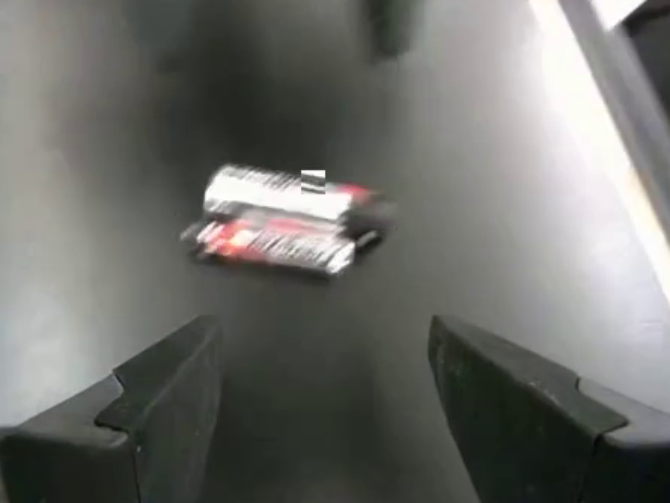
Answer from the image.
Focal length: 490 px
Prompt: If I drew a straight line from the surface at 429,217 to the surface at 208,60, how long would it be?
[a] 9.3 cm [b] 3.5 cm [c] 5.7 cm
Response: [a]

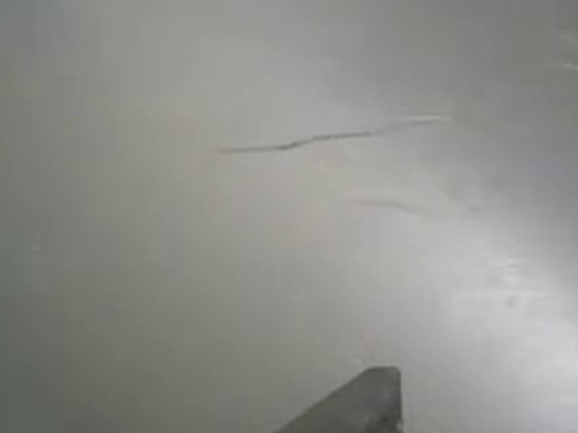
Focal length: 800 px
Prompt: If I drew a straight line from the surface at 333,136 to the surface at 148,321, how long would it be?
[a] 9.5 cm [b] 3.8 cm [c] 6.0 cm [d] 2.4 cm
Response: [c]

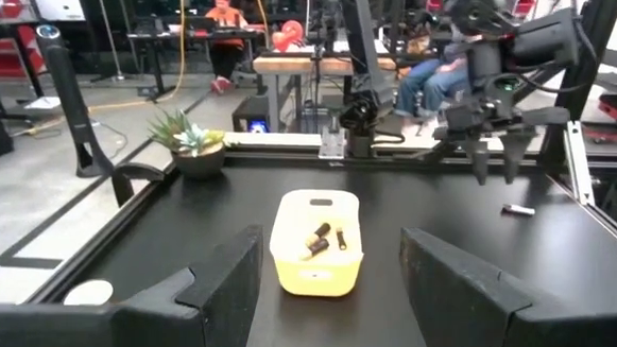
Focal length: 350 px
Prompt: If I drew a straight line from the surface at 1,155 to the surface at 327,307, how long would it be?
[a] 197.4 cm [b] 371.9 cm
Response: [b]

